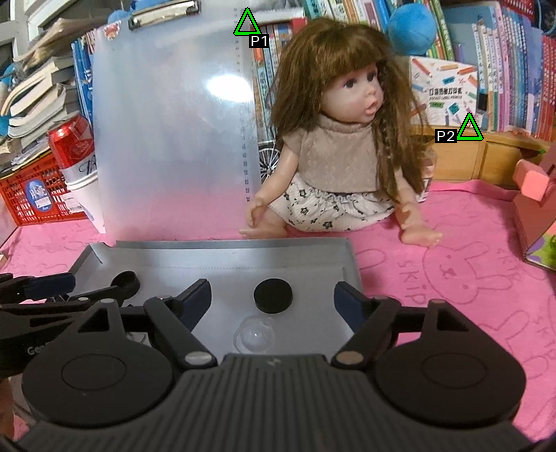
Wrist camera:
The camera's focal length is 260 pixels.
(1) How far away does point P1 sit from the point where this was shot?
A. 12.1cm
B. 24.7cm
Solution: B
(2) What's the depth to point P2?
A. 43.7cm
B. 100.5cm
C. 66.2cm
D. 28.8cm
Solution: D
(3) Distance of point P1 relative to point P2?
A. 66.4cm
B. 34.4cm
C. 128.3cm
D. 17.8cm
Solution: B
